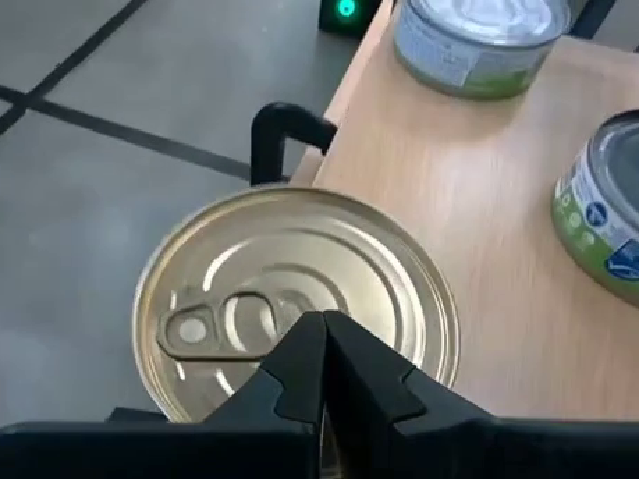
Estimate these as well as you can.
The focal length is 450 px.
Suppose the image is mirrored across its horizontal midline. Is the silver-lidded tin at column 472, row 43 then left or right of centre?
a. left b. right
b
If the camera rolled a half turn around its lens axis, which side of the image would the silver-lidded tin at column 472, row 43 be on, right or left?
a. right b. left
b
